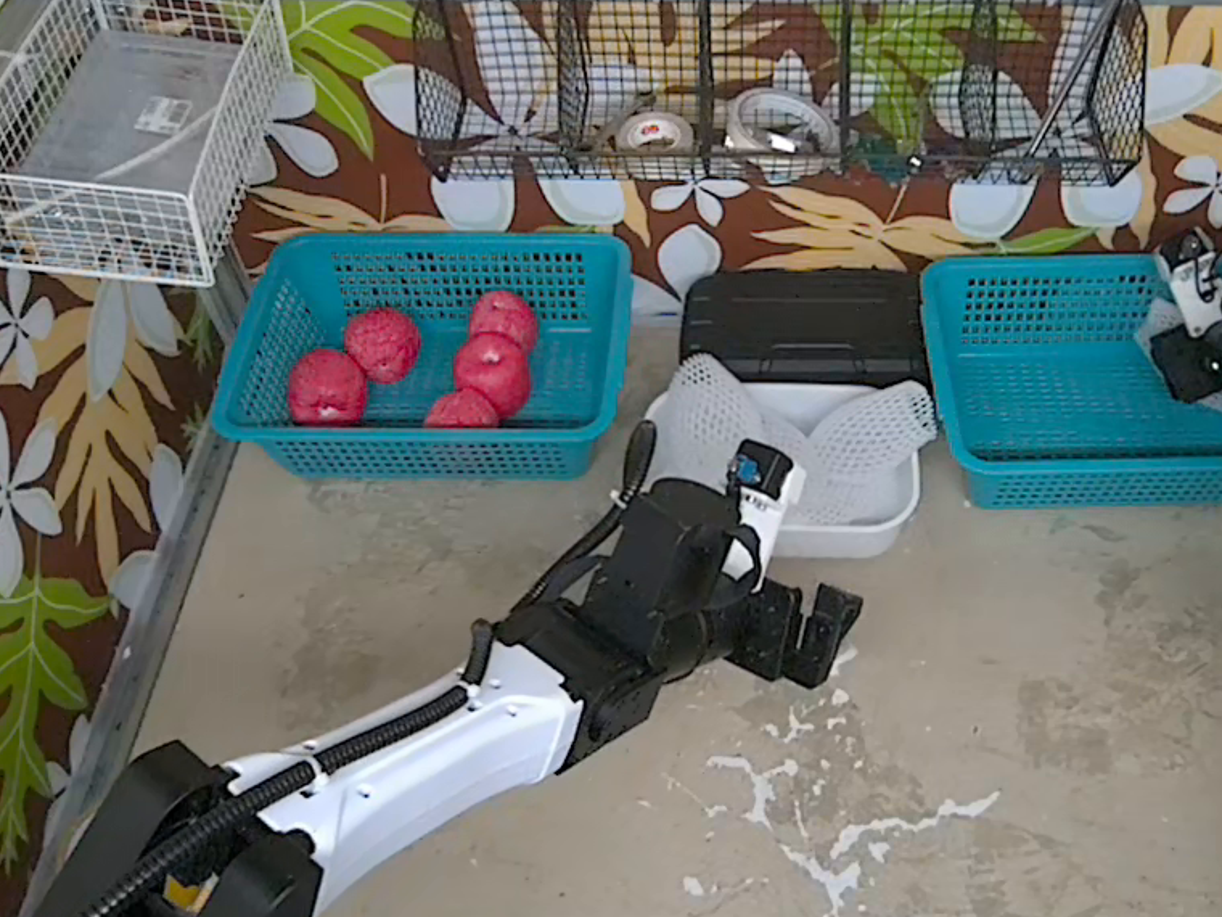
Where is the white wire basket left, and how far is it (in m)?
(106, 126), 0.866 m
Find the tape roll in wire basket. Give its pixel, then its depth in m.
(642, 131), 0.978 m
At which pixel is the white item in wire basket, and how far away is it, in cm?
(754, 113), 100.8 cm
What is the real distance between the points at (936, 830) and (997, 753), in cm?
8.0
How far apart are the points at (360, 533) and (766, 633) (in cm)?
47.6
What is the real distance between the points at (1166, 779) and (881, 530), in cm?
29.8
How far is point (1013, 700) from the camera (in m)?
0.970
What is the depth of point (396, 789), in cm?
50.7
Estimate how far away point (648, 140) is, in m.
0.979
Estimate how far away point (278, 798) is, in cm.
47.4
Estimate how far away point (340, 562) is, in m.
1.049
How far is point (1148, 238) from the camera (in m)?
1.191
